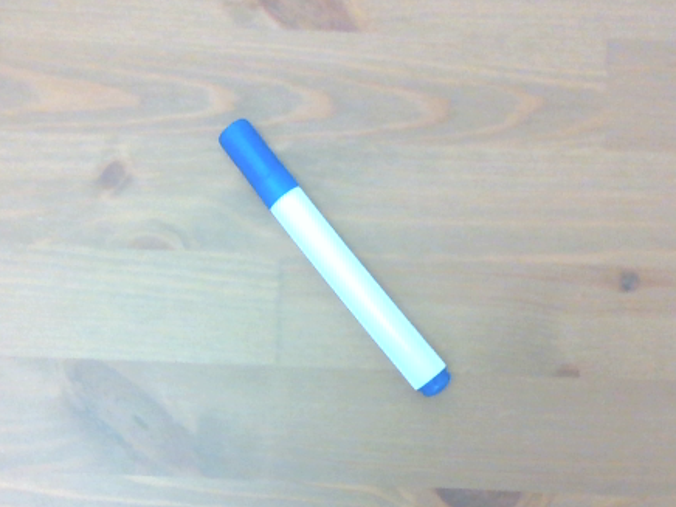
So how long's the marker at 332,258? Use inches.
That's around 5.3 inches.
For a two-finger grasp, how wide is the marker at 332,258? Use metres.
Roughly 0.015 metres.
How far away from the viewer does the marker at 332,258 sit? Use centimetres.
Maybe 36.8 centimetres.
